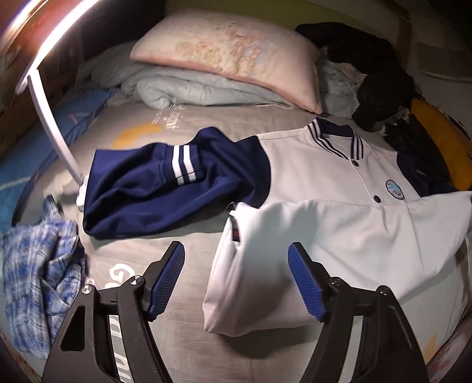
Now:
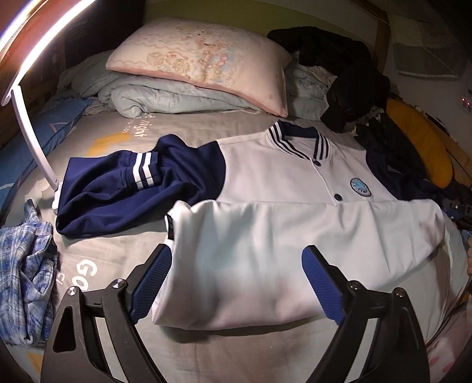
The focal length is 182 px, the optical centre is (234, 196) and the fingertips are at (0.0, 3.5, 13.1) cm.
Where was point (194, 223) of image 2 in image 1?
[262, 224]
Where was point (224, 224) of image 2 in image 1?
[289, 224]
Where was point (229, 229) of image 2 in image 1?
[290, 229]
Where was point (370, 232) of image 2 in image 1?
[409, 236]
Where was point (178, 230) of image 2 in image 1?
[245, 231]
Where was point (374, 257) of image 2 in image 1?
[412, 262]
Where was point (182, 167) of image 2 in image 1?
[226, 162]
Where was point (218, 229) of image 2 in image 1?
[285, 230]
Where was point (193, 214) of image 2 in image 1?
[261, 215]
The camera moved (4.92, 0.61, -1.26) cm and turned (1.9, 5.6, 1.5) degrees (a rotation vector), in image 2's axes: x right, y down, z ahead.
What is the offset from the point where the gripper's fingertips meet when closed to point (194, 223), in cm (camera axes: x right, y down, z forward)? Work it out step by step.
Match in image 1: (262, 224)
Lens distortion: small
Without the rotation = (262, 224) rotated by (-1.9, -5.6, -1.5) degrees = (245, 229)
Shift in x = 245 - 194 = 51 px
Pixels from centre = 245 - 234 = 11 px
Depth = (focal length * move right - pixels from centre * move ahead) / shift = (182 * 4.92 - 11 * (-1.26)) / 51 = (895.44 - (-13.86)) / 51 = 909.3 / 51 = 17.8 cm
Right of the camera ~ -4.1 cm
Down from the camera ~ 2.7 cm
From the fingertips = (right, down, depth) - fingertips = (-4.1, 2.7, 17.8) - (0.0, 3.5, 13.1) = (-4.1, -0.8, 4.7) cm
If I closed now, would that point be between the fingertips? no
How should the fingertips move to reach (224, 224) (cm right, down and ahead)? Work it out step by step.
Match in image 1: (289, 224)
Lens distortion: small
Without the rotation = (289, 224) rotated by (-1.9, -5.6, -1.5) degrees = (271, 228)
Shift in x = 271 - 224 = 47 px
Pixels from centre = 271 - 234 = 37 px
Depth = (focal length * move right - pixels from centre * move ahead) / shift = (182 * 4.92 - 37 * (-1.26)) / 47 = (895.44 - (-46.62)) / 47 = 942.06 / 47 = 20.0 cm
Right of the camera = (x - centre x) * depth / focal length = (224 - 234) * 20.0 / 182 = -1.1 cm
Down from the camera = (y - centre y) * depth / focal length = (224 - 196) * 20.0 / 182 = 3.1 cm
From the fingertips = (right, down, depth) - fingertips = (-1.1, 3.1, 20.0) - (0.0, 3.5, 13.1) = (-1.1, -0.4, 6.9) cm
If I closed now, would that point be between the fingertips? no
